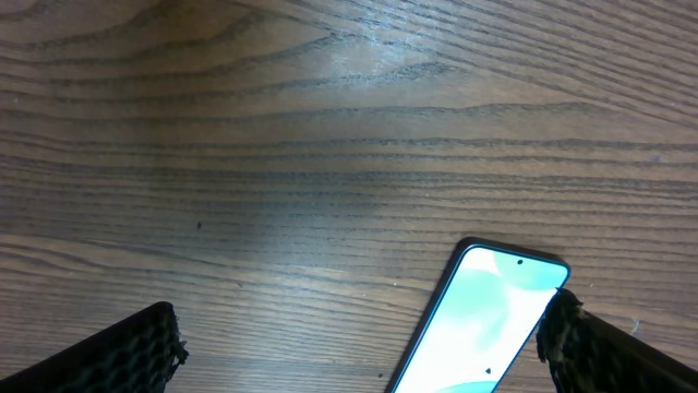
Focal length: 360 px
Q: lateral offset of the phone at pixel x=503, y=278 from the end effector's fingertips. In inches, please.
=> Roughly 3.6 inches to the right.
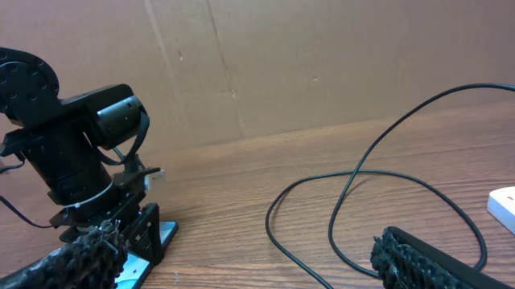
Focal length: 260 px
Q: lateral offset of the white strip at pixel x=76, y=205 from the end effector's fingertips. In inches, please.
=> Roughly 7.8 inches to the left.
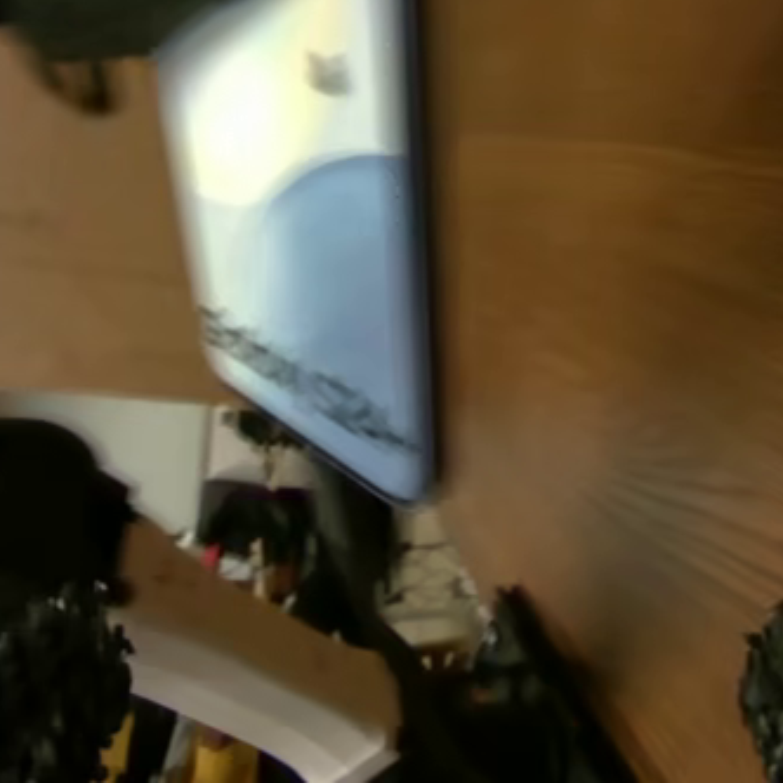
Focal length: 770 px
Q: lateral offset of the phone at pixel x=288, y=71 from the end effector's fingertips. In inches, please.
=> Roughly 0.9 inches to the left.
